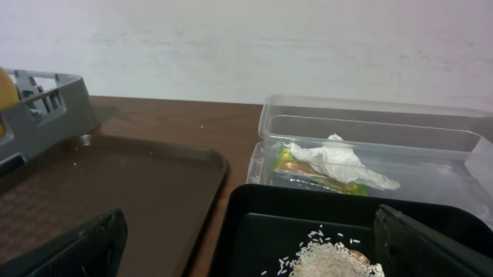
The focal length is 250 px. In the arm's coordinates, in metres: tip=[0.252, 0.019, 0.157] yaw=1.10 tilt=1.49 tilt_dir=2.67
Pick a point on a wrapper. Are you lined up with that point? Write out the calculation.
Wrapper: pixel (317, 176)
Going straight down, the gripper lands: below the image
Offset right in the image ≈ 0.096 m
Offset up in the image ≈ 0.203 m
Image right, in the arm's axes = (cos(yaw), sin(yaw)) = (cos(1.10), sin(1.10)) = (0.454, 0.891)
Image up, in the arm's axes = (-sin(yaw), cos(yaw)) = (-0.891, 0.454)
Move = offset right · image right + offset up · image up = 0.096 · (0.454, 0.891) + 0.203 · (-0.891, 0.454) = (-0.137, 0.178) m
Target = tip + move = (0.252, 0.019) + (-0.137, 0.178) = (0.115, 0.197) m
Length of the move = √((-0.137)² + 0.178²) = 0.225 m
Lined up (within 0.02 m)? 0.225 ≥ 0.02, so no
